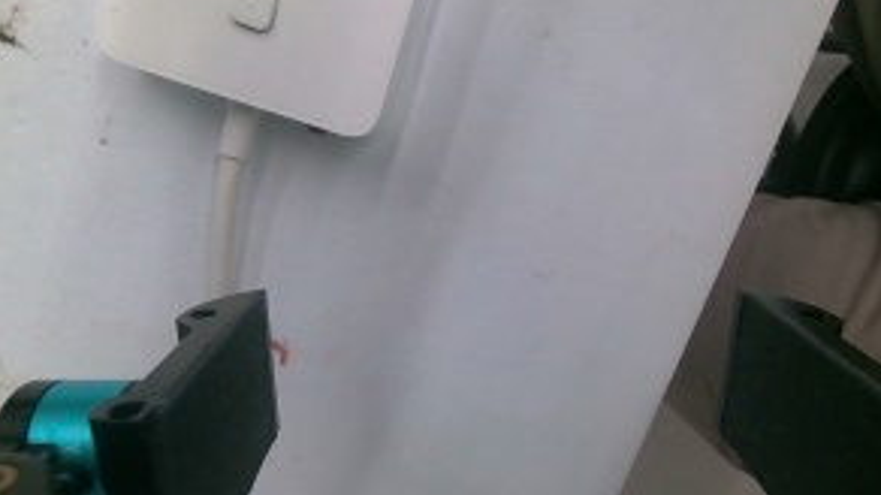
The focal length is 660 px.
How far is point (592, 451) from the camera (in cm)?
25.5
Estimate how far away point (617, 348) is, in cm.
24.4
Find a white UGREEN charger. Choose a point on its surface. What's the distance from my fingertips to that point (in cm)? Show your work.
Where the fingertips would meet: pixel (500, 363), depth: about 11.2 cm
White UGREEN charger: pixel (279, 34), depth: about 18.6 cm
Forward = object depth - fingertip depth = 18.6 - 11.2 = 7.4 cm
Right of the fingertips: about -5.6 cm
Down from the fingertips: about -8.9 cm
Straight-line distance = sqrt(forward^2 + right^2 + down^2) = sqrt(7.4^2 + (-5.6)^2 + (-8.9)^2) = 12.9 cm
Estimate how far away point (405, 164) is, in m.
0.23
